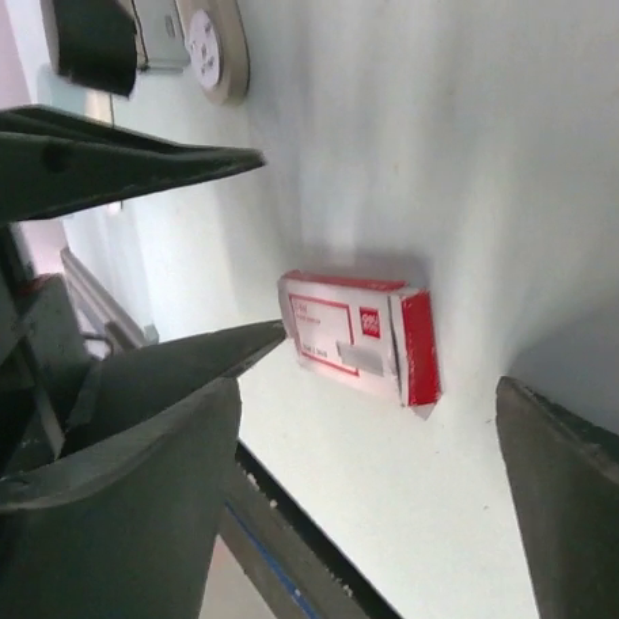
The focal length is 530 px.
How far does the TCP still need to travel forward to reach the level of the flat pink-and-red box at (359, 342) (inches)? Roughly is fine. Approximately 1 in
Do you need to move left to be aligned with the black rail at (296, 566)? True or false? True
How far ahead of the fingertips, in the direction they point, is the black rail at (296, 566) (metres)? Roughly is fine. Approximately 0.01 m
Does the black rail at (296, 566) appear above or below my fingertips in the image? Below
